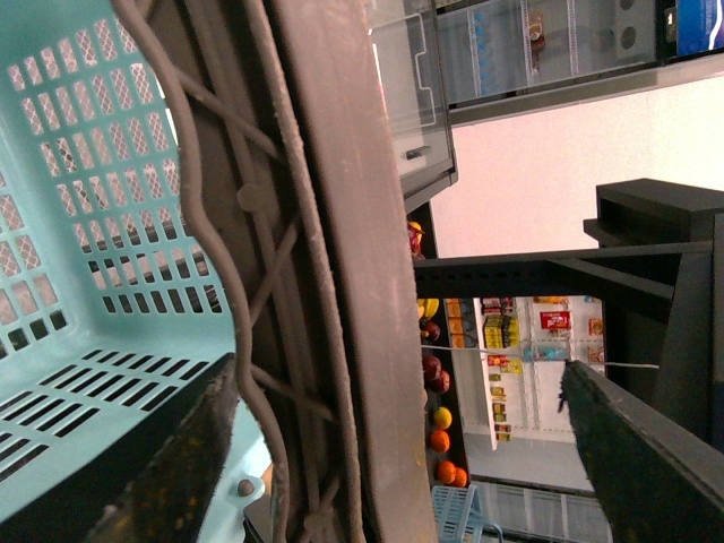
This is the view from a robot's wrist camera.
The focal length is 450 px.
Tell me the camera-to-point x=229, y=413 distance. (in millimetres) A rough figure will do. around 95 mm
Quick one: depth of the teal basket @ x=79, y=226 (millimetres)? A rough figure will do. around 310 mm
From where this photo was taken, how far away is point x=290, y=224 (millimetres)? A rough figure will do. around 71 mm
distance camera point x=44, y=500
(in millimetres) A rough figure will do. around 59 mm
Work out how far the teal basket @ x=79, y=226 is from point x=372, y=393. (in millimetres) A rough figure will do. around 311 mm
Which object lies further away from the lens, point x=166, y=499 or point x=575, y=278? point x=575, y=278
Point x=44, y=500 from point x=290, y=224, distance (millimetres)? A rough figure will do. around 50 mm
